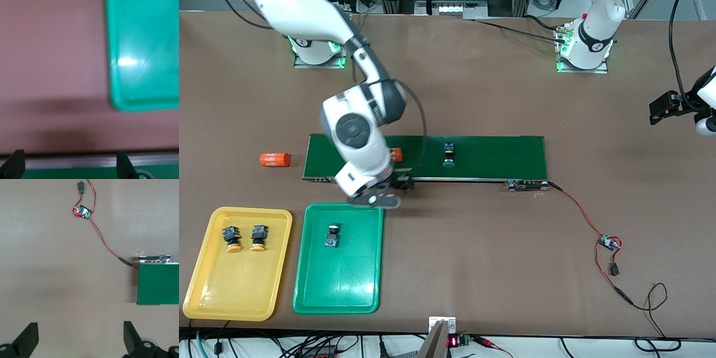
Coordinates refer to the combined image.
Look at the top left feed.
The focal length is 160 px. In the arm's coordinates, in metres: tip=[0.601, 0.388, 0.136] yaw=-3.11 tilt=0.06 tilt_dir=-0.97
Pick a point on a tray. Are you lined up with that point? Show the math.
Tray: at (142, 81)
Where the gripper would land: (78, 124)
Offset right in the image ≈ 0.121 m
Offset up in the image ≈ 0.080 m
Image right, in the arm's axes = (cos(yaw), sin(yaw)) = (cos(-3.11), sin(-3.11)) = (-1.000, -0.032)
Image up, in the arm's axes = (-sin(yaw), cos(yaw)) = (0.032, -1.000)
Move = offset right * image right + offset up * image up = 0.121 * (-1.000, -0.032) + 0.080 * (0.032, -1.000) = (-0.118, -0.084) m
Target = tip + move = (0.601, 0.388) + (-0.118, -0.084) = (0.483, 0.304) m
Length of the move = sqrt((-0.118)^2 + (-0.084)^2) = 0.145 m
Lined up (within 0.02 m)? 0.145 >= 0.02, so no
